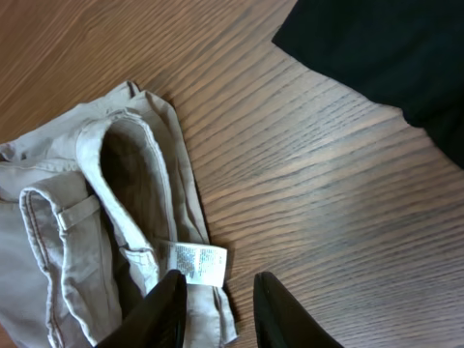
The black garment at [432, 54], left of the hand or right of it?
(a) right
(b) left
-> a
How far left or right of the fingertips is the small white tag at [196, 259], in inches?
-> Left: 0.7 in.
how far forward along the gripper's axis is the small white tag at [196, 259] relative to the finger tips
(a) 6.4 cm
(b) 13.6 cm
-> b
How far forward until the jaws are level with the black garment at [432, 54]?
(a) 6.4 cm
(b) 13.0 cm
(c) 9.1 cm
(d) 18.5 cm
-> b
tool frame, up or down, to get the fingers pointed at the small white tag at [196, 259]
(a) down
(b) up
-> a
